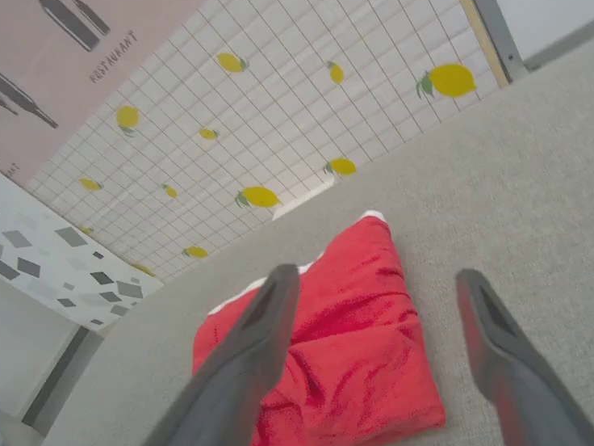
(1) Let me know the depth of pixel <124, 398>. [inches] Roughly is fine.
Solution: The z-distance from the camera to pixel <124, 398> is 18 in.
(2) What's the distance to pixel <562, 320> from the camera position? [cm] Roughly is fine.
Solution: The depth of pixel <562, 320> is 18 cm.
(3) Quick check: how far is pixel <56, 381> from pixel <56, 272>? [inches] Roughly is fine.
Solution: The real-world distance between pixel <56, 381> and pixel <56, 272> is approximately 31 in.
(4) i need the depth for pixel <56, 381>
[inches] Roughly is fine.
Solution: The camera is separated from pixel <56, 381> by 80 in.
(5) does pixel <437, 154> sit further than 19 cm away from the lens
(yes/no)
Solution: Yes
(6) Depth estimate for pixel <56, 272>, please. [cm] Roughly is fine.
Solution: The camera is separated from pixel <56, 272> by 155 cm.
